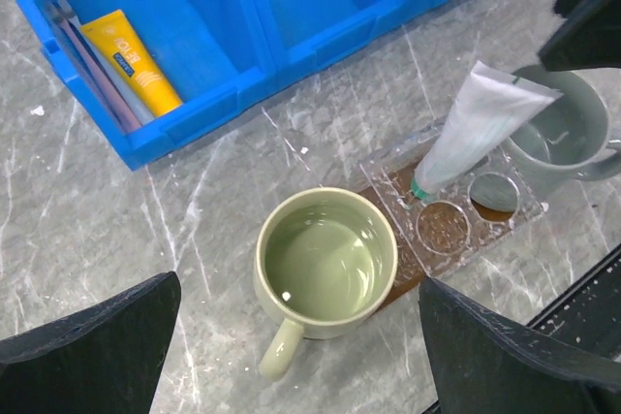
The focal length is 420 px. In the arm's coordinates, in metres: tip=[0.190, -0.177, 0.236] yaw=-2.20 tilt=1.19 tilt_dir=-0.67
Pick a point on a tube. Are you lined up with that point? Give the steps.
Tube: pixel (108, 31)
Spot straight below the gripper: (288, 317)
Gap right in the image: about -0.183 m
Gap up in the image: about 0.284 m
Image right, in the arm's axes = (cos(yaw), sin(yaw)) = (cos(-2.20), sin(-2.20)) = (-0.589, -0.808)
Image up, in the arm's axes = (-sin(yaw), cos(yaw)) = (0.808, -0.589)
Move = gap right * image right + gap up * image up = -0.183 * (-0.589, -0.808) + 0.284 * (0.808, -0.589) = (0.337, -0.019) m
Target = tip + move = (0.190, -0.177) + (0.337, -0.019) = (0.527, -0.196) m
Length of the move = sqrt(0.337^2 + (-0.019)^2) = 0.338 m
Lined up (within 0.02 m)? 0.338 >= 0.02, so no
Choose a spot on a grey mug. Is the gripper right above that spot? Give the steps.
Grey mug: pixel (568, 145)
Spot straight below the gripper: (288, 317)
Gap right in the image: about 0.229 m
Gap up in the image: about 0.147 m
Image right, in the arm's axes = (cos(yaw), sin(yaw)) = (cos(-2.20), sin(-2.20)) = (-0.589, -0.808)
Image up, in the arm's axes = (-sin(yaw), cos(yaw)) = (0.808, -0.589)
Move = gap right * image right + gap up * image up = 0.229 * (-0.589, -0.808) + 0.147 * (0.808, -0.589) = (-0.016, -0.272) m
Target = tip + move = (0.190, -0.177) + (-0.016, -0.272) = (0.174, -0.449) m
Length of the move = sqrt((-0.016)^2 + (-0.272)^2) = 0.272 m
Lined up (within 0.02 m)? 0.272 >= 0.02, so no
